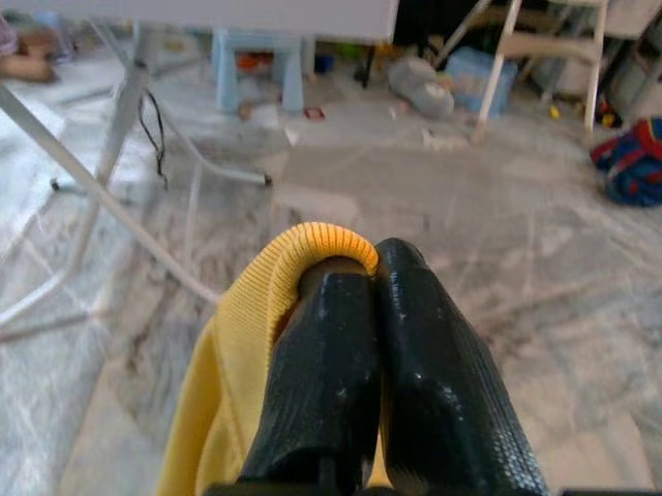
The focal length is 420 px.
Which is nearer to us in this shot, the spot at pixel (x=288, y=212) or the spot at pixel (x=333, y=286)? Checking the spot at pixel (x=288, y=212) against the spot at pixel (x=333, y=286), the one with less depth is the spot at pixel (x=333, y=286).
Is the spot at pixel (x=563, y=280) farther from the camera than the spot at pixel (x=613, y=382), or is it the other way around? For the spot at pixel (x=563, y=280) versus the spot at pixel (x=613, y=382), the deeper object is the spot at pixel (x=563, y=280).
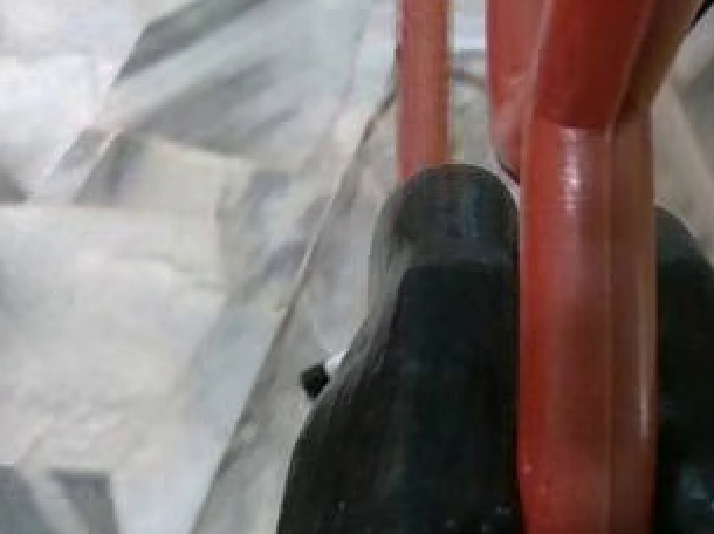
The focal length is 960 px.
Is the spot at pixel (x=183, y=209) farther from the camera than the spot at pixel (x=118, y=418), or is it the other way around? For the spot at pixel (x=183, y=209) versus the spot at pixel (x=118, y=418), the deeper object is the spot at pixel (x=183, y=209).
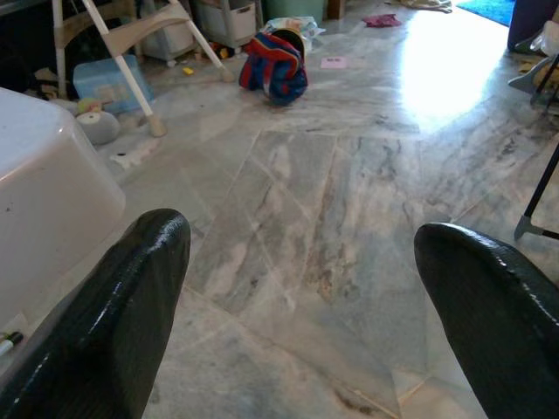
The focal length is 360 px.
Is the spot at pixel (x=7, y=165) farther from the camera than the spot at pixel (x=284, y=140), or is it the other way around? For the spot at pixel (x=7, y=165) versus the spot at pixel (x=284, y=140), the deeper object is the spot at pixel (x=284, y=140).
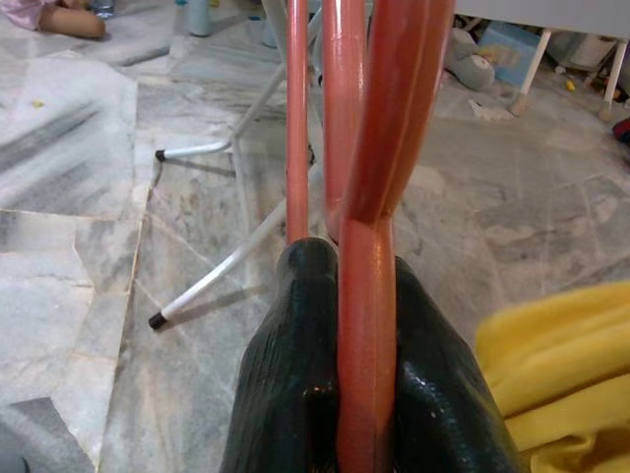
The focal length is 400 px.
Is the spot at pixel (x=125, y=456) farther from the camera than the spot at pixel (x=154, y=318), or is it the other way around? For the spot at pixel (x=125, y=456) versus the spot at pixel (x=154, y=318), the deeper object is the spot at pixel (x=154, y=318).
